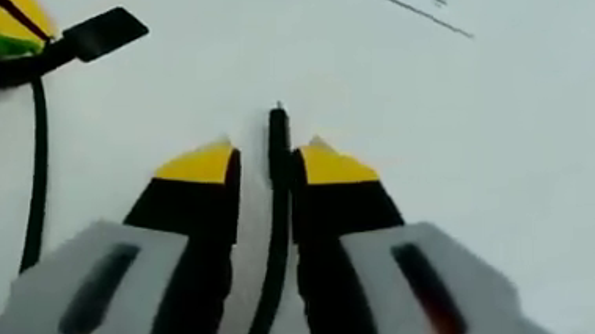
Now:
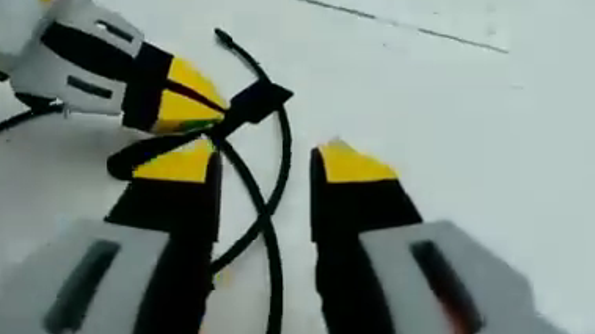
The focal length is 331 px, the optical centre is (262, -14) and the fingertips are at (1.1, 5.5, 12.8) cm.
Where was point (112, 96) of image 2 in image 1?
out of view
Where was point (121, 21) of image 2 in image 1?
out of view
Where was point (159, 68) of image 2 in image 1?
out of view
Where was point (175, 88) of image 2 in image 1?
out of view
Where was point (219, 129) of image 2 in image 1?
[37, 62]
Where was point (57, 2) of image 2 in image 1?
out of view
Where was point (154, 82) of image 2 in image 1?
out of view
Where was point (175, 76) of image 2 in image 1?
out of view
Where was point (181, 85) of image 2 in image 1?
out of view
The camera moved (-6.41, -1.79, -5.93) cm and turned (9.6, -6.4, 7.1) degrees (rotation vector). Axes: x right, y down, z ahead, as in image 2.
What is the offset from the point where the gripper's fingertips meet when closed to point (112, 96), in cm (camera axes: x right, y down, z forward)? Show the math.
In image 1: out of view, so can't triangulate
Depth by eye: about 16.3 cm
Right of the camera: about -8.3 cm
Down from the camera: about 6.1 cm
From the fingertips = (right, down, depth) - fingertips = (-8.3, 6.1, 16.3) - (1.1, 5.5, 12.8) = (-9.4, 0.6, 3.5) cm
Between the fingers? no
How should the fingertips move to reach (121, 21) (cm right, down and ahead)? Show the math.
In image 1: out of view, so can't triangulate
Depth by eye: about 19.8 cm
Right of the camera: about -9.0 cm
Down from the camera: about 2.2 cm
From the fingertips = (right, down, depth) - fingertips = (-9.0, 2.2, 19.8) - (1.1, 5.5, 12.8) = (-10.1, -3.3, 7.0) cm
Between the fingers? no
